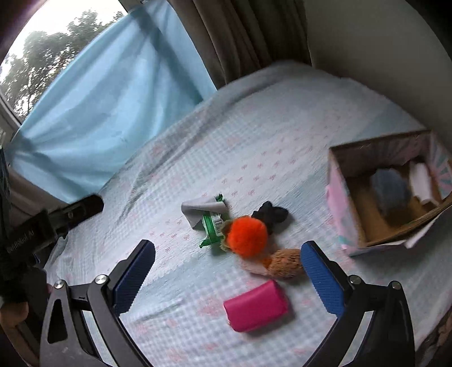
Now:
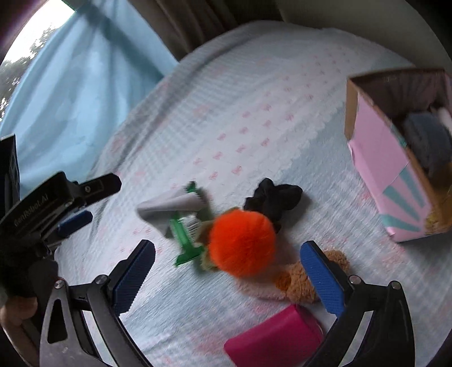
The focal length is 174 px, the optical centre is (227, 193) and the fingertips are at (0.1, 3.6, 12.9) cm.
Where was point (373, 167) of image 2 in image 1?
[336, 204]
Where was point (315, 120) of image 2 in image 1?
[309, 166]
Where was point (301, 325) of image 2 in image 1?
[274, 294]
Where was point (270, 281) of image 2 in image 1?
[259, 261]
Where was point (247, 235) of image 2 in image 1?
[251, 232]
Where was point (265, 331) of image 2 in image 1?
[249, 296]
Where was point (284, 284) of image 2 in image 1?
[267, 264]
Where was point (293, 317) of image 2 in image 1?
[270, 285]
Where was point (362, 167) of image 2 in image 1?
[331, 204]
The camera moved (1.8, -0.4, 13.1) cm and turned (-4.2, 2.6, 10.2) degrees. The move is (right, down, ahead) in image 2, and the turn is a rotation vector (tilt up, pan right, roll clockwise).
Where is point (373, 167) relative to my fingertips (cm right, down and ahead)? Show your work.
Match in image 1: (336, 204)
Lens distortion: too large to triangulate
Estimated depth: about 13.0 cm
Right of the camera: about 15.1 cm
Down from the camera: about -2.7 cm
Offset = (right, down, depth) - fingertips = (15.1, -2.7, 13.0) - (0.1, 3.6, 12.9) = (15.0, -6.3, 0.1) cm
Between the fingers? no
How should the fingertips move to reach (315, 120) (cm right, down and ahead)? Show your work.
Match in image 1: (309, 166)
Lens distortion: too large to triangulate
Estimated depth: about 22.2 cm
Right of the camera: about 13.3 cm
Down from the camera: about -11.1 cm
Offset = (right, down, depth) - fingertips = (13.3, -11.1, 22.2) - (0.1, 3.6, 12.9) = (13.2, -14.7, 9.3) cm
Between the fingers? no
